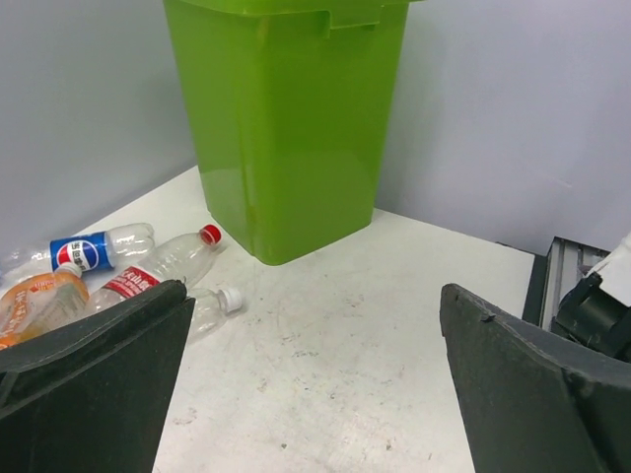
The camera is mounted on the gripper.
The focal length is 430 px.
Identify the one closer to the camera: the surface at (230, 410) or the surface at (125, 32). surface at (230, 410)
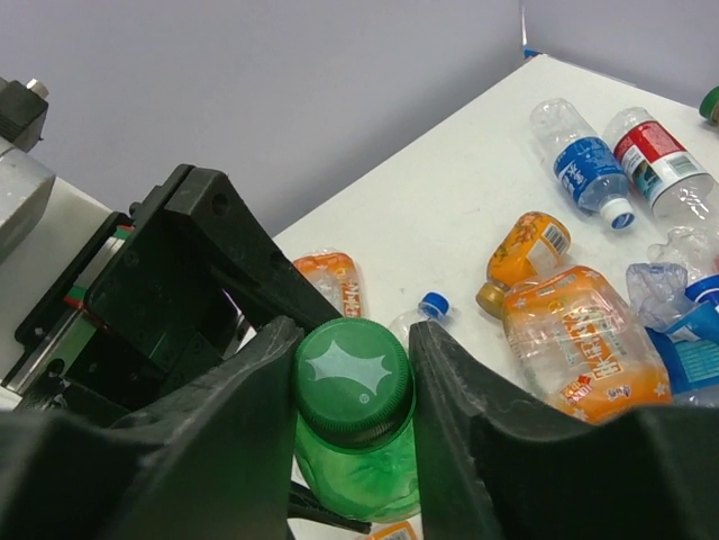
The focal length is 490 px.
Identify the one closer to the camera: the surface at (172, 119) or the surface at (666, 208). surface at (666, 208)
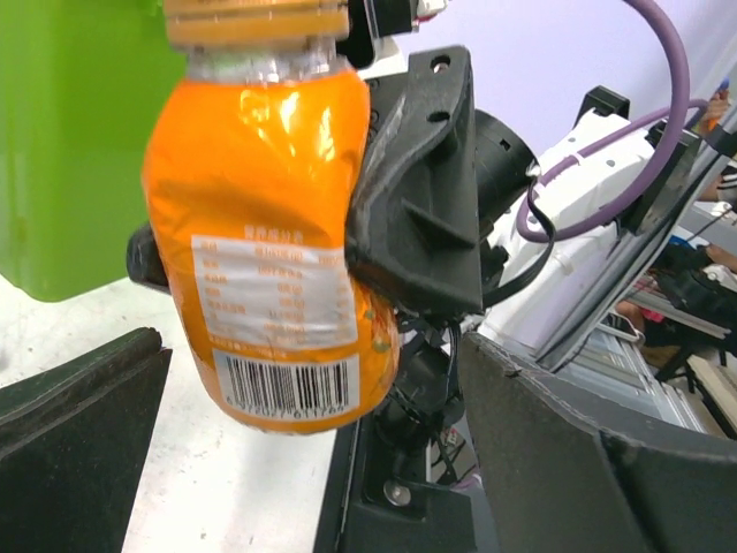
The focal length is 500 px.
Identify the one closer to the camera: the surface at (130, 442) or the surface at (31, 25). surface at (130, 442)
